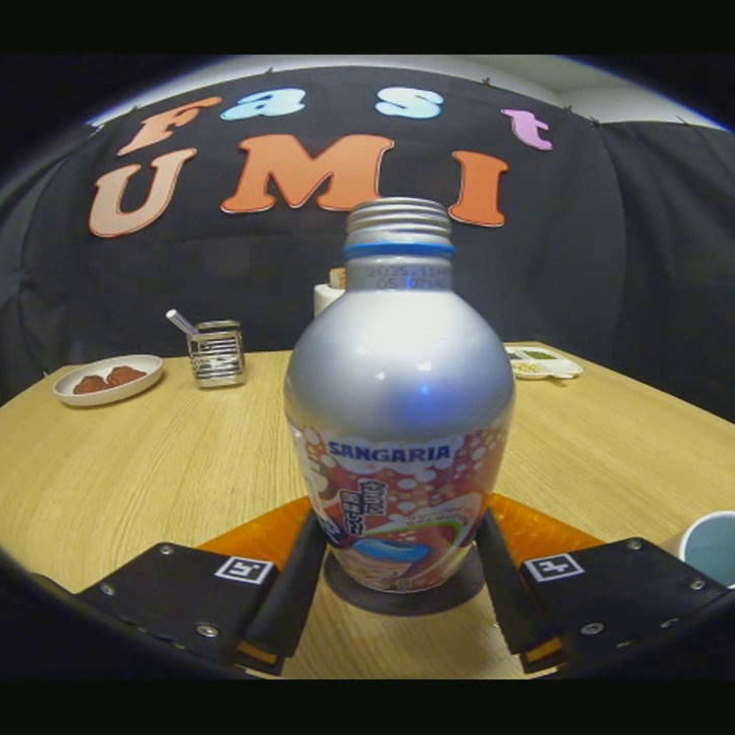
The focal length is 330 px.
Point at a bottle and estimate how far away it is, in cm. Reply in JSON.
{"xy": [397, 389], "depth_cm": 7.4}
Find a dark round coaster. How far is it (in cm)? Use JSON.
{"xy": [410, 603], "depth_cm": 12.6}
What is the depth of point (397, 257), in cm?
8.1
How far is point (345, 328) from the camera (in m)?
0.081
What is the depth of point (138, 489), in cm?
20.2
